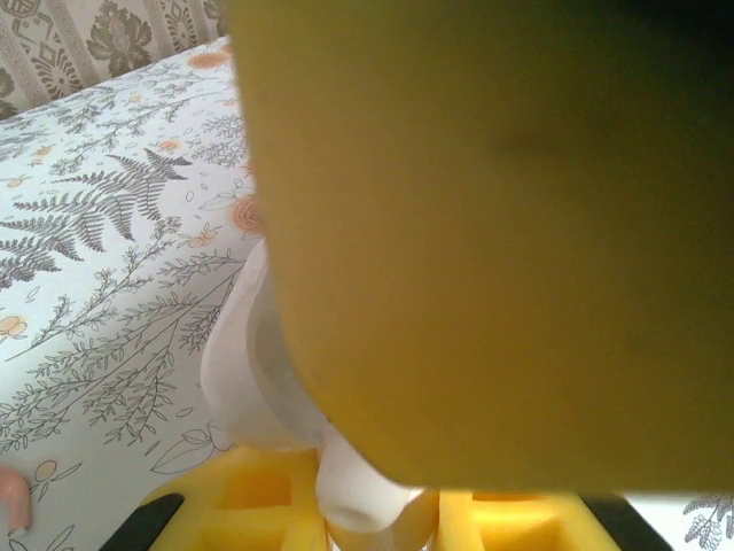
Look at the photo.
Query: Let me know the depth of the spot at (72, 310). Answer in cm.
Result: 24.3cm
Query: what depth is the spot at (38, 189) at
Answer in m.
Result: 0.316m
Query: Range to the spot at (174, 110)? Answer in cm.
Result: 39.5cm
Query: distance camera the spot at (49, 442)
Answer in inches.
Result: 7.6in
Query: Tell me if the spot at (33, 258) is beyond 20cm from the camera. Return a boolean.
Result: True
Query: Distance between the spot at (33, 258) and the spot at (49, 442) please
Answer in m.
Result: 0.130m
